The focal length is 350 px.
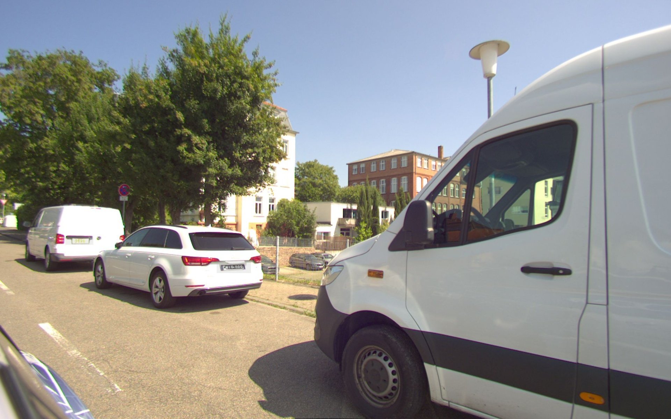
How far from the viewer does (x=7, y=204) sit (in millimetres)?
48295

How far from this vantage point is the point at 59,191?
24807 millimetres

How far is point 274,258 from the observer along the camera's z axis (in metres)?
9.65

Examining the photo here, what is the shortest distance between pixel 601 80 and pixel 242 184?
1249 cm

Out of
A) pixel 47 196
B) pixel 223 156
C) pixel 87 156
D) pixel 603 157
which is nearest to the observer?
pixel 603 157

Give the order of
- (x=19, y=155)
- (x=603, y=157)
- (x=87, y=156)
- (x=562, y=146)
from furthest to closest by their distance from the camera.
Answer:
(x=19, y=155)
(x=87, y=156)
(x=562, y=146)
(x=603, y=157)

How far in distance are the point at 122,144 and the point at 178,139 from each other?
246 centimetres

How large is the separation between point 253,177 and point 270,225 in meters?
28.4

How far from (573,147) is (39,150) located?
29.6 m

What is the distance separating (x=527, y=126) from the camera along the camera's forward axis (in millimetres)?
2156

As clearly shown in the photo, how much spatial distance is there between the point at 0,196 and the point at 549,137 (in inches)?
2870

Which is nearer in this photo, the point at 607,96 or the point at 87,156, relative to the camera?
the point at 607,96

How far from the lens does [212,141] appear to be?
1332 centimetres

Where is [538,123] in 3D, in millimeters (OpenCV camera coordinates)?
(1267, -501, 2126)

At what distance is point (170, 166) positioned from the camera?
13292 millimetres

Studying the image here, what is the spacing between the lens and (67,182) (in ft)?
67.6

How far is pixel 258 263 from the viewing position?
21.9 ft

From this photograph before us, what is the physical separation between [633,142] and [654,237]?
1.58 ft

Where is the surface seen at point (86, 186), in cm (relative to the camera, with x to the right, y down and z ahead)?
(-1496, -129, 2139)

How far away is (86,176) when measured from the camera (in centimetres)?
2098

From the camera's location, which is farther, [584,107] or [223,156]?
[223,156]

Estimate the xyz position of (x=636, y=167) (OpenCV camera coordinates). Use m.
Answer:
(1.55, -0.20, 1.76)
